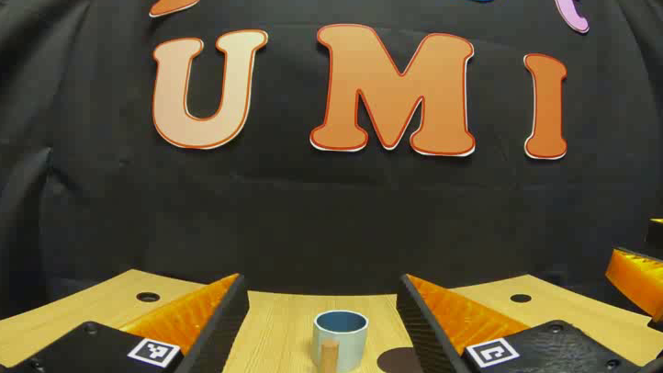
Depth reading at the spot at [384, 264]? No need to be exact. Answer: 28 inches.
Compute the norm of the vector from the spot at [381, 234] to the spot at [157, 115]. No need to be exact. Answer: 26 inches.
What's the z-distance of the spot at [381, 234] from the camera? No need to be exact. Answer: 28 inches.
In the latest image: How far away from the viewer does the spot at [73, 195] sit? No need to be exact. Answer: 25 inches.
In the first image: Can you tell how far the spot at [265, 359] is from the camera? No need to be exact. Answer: 14 inches.
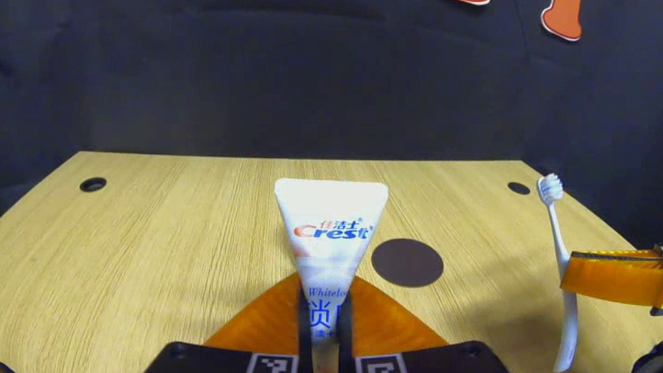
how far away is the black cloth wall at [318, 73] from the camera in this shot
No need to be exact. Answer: 19 inches.
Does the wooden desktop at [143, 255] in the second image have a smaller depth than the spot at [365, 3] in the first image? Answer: Yes.
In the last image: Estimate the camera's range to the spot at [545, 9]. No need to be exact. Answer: 16 inches.
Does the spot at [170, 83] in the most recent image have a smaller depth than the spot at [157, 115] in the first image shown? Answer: Yes.
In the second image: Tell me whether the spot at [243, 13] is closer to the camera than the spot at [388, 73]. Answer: Yes.
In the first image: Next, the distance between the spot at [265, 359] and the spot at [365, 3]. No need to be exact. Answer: 35 inches.
